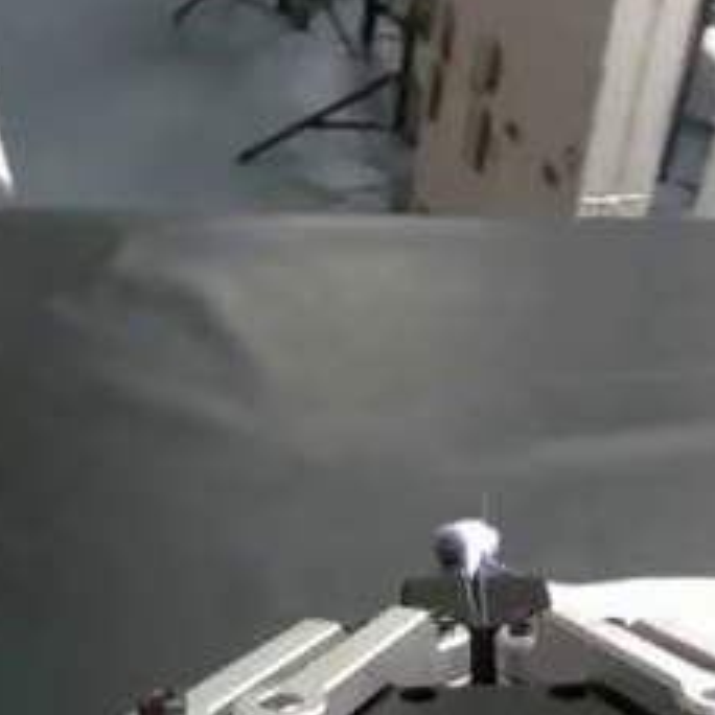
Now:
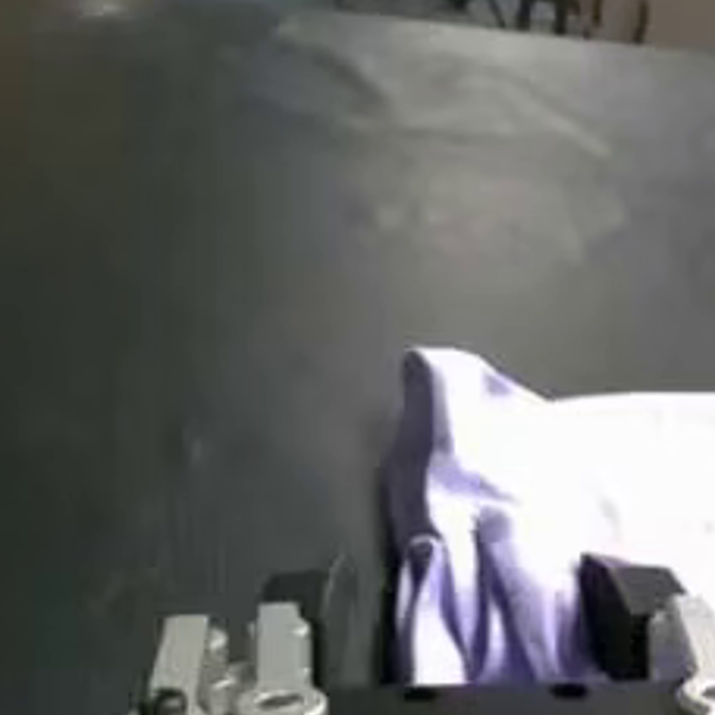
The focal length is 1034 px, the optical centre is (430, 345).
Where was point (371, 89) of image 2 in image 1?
[232, 341]
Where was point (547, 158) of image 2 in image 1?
[442, 426]
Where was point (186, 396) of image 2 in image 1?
out of view
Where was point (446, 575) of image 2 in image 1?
out of view
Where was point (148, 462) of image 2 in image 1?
out of view
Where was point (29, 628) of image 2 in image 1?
out of view
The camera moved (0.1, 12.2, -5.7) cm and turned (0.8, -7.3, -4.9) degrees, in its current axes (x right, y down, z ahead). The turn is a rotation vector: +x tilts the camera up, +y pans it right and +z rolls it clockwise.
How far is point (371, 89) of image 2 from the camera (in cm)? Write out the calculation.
Match in image 1: (232, 341)
Lens distortion: small
Corrected for the turn = (232, 341) rotated by (-0.8, 7.3, 4.9) degrees = (366, 344)
Parallax in y = 344 - 89 = 255 px
Pixels from centre = 344 - 345 = -1 px
Depth = (focal length × move down - pixels from centre × move ahead) / parallax = (1034 × 12.2 - (-1) × (-5.7)) / 255 = (12614.8 - 5.7) / 255 = 12609.1 / 255 = 49.4 cm
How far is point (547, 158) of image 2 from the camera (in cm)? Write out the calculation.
Match in image 1: (442, 426)
Lens distortion: small
Corrected for the turn = (442, 426) rotated by (-0.8, 7.3, 4.9) degrees = (567, 448)
Parallax in y = 448 - 158 = 290 px
Pixels from centre = 448 - 345 = 103 px
Depth = (focal length × move down - pixels from centre × move ahead) / parallax = (1034 × 12.2 - 103 × (-5.7)) / 290 = (12614.8 - (-587.1)) / 290 = 13201.9 / 290 = 45.5 cm
